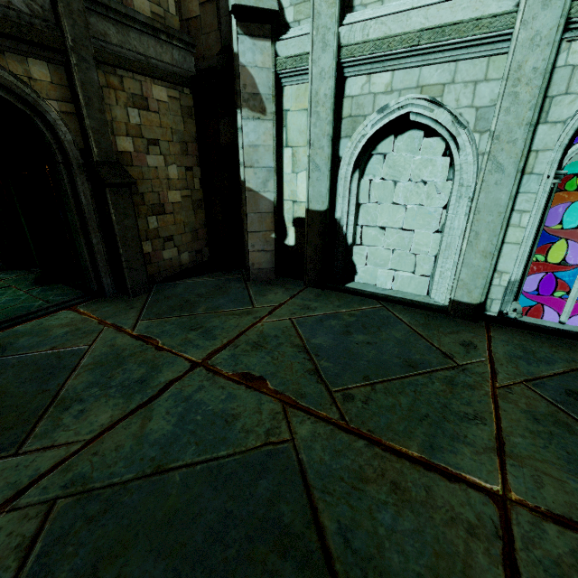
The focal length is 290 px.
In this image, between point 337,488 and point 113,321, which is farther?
point 113,321

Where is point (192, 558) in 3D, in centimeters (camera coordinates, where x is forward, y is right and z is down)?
(232, -77, 216)

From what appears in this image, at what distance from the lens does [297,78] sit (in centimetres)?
630

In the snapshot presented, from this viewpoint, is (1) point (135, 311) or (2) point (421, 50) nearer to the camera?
(2) point (421, 50)

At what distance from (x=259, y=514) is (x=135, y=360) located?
3.17 metres

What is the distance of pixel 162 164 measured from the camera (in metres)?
7.35

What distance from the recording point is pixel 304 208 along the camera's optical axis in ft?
24.0

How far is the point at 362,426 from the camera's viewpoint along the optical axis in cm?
351

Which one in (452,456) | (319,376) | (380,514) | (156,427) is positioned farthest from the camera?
(319,376)

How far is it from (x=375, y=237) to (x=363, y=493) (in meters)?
5.65

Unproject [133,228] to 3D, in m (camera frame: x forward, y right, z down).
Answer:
(6.62, -3.57, -1.38)

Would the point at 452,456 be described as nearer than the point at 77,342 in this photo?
Yes

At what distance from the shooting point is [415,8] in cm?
487

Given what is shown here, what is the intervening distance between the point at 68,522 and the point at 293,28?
8.58m

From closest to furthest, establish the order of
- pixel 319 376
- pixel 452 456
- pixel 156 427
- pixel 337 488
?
pixel 337 488 < pixel 452 456 < pixel 156 427 < pixel 319 376

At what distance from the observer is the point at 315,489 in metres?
2.81

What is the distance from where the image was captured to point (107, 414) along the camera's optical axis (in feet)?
12.1

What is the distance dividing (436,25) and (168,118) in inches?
236

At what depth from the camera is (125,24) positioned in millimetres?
6152

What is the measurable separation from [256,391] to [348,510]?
1.82m

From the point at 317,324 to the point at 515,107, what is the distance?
15.9ft

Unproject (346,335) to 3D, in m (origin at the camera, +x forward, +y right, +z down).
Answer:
(5.43, 1.08, 0.87)

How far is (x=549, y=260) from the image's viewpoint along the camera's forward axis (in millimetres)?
5566
